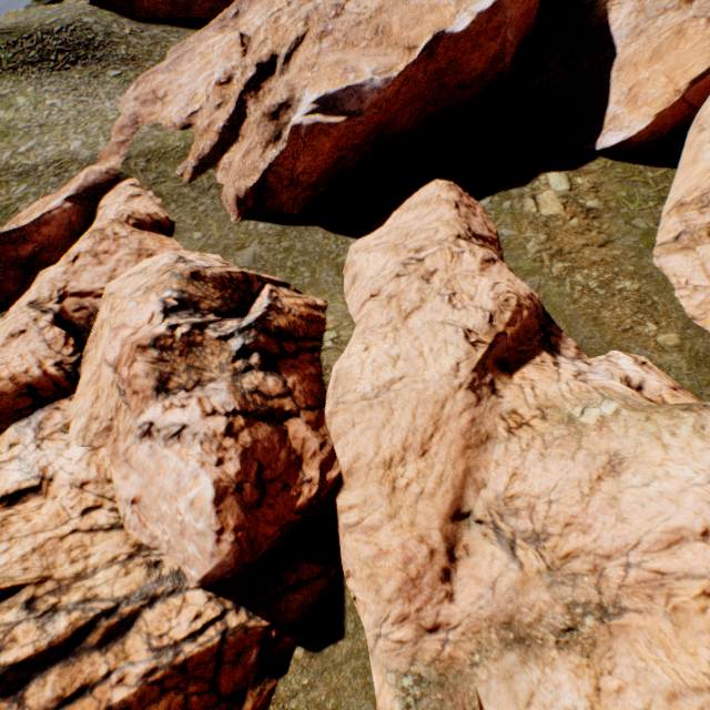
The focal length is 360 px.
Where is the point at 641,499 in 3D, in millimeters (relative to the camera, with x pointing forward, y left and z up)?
(11039, -8917, -4502)

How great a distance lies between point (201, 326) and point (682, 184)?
28359mm

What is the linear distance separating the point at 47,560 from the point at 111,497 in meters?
2.87

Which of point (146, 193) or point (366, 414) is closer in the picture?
point (366, 414)

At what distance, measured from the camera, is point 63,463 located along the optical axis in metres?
16.1

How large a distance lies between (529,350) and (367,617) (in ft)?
43.0

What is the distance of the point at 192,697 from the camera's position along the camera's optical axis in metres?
11.3

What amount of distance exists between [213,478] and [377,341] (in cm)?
960

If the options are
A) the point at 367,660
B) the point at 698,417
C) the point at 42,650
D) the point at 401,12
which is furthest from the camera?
the point at 401,12

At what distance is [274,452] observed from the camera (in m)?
14.6

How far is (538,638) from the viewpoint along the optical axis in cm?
1156

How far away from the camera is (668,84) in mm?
23234

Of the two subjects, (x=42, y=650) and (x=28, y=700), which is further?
(x=42, y=650)

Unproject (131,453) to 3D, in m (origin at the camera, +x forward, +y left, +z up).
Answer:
(15.34, 9.66, -4.24)

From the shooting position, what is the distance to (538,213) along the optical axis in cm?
2380

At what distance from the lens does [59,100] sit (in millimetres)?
38438

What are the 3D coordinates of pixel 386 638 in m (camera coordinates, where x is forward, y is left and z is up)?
(12.76, -1.14, -10.19)

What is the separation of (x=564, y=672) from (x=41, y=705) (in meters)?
15.3

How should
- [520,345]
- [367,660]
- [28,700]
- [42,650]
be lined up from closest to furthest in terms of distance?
[28,700], [42,650], [367,660], [520,345]

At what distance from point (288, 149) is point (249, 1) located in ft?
111

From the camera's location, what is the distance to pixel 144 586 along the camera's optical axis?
13.0 metres

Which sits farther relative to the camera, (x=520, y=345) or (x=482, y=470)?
(x=520, y=345)

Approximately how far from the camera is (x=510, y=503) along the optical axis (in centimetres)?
1361
